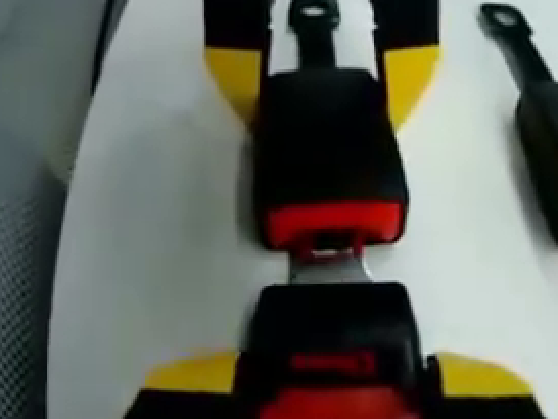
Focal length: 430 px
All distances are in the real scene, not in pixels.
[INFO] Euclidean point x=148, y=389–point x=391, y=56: 12.7 cm.
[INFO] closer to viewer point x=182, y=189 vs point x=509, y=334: Point x=509, y=334.
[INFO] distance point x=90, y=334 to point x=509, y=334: 15.3 cm.
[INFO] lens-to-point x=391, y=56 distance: 13.9 cm.
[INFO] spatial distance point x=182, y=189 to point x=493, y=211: 12.7 cm.
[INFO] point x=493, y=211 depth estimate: 15.7 cm.
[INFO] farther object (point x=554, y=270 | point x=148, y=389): Point x=554, y=270.
